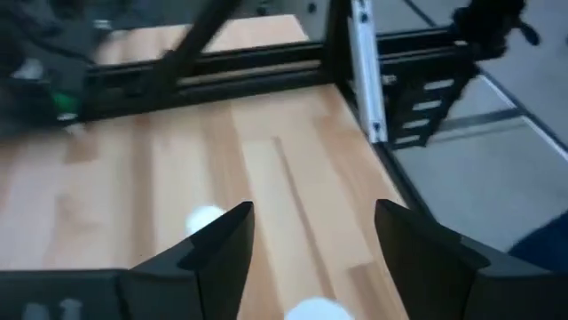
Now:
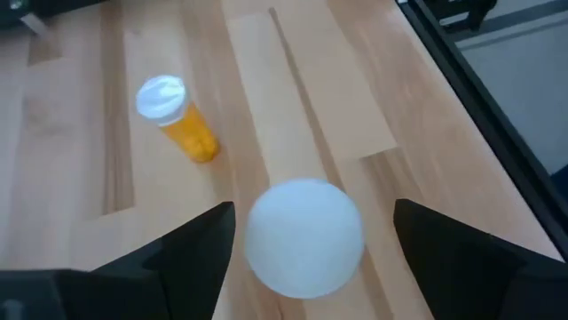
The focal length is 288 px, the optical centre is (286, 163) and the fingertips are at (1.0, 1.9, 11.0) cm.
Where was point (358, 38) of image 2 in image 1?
[341, 168]
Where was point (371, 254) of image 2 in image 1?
out of view
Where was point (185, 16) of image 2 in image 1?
[206, 135]
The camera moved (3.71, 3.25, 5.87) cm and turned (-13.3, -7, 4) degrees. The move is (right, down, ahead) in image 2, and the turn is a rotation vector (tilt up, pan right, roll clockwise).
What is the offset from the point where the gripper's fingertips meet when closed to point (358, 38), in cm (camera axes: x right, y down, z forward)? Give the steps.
Match in image 1: (341, 168)
Lens distortion: small
Corrected for the turn = (341, 168) rotated by (13.3, 7, -4) degrees = (378, 94)
Disparity in y = 94 − 38 = 56 px
Pixels from centre = 94 − 163 = -69 px
Depth = (focal length × move down − pixels from centre × move ahead) / disparity = (288 × 3.25 − (-69) × 5.87) / 56 = (936 − (-405.03)) / 56 = 1341.03 / 56 = 23.9 cm
Right of the camera = (x − centre x) × depth / focal length = (358 − 286) × 23.9 / 288 = 6.0 cm
Down from the camera = (y − centre y) × depth / focal length = (38 − 163) × 23.9 / 288 = -10.4 cm
Offset = (right, down, depth) − fingertips = (6.0, -10.4, 23.9) − (1.0, 1.9, 11.0) = (5.0, -12.3, 12.9) cm
Between the fingers? no
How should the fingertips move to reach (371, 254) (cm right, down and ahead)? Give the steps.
Match in image 1: out of view, so can't triangulate
Depth ≈ 16.4 cm
Right of the camera = (x − centre x) × depth / focal length = (371 − 286) × 16.4 / 288 = 4.8 cm
Down from the camera = (y − centre y) × depth / focal length = (254 − 163) × 16.4 / 288 = 5.2 cm
Offset = (right, down, depth) − fingertips = (4.8, 5.2, 16.4) − (1.0, 1.9, 11.0) = (3.8, 3.3, 5.4) cm
Between the fingers? no
